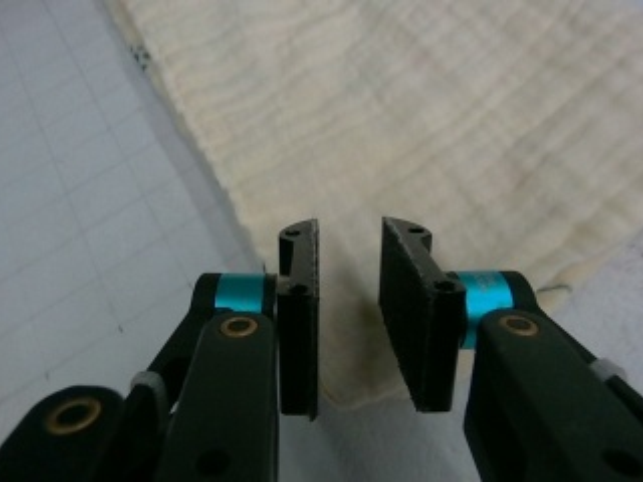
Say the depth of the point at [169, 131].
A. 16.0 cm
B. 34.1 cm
A.
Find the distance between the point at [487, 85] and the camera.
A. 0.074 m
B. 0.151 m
B.
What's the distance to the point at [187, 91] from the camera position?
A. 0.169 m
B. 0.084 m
A.
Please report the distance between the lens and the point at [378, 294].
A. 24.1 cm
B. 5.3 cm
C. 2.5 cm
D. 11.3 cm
D.
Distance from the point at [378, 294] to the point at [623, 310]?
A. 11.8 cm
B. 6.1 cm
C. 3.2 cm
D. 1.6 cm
B.
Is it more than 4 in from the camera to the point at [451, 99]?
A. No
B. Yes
B.
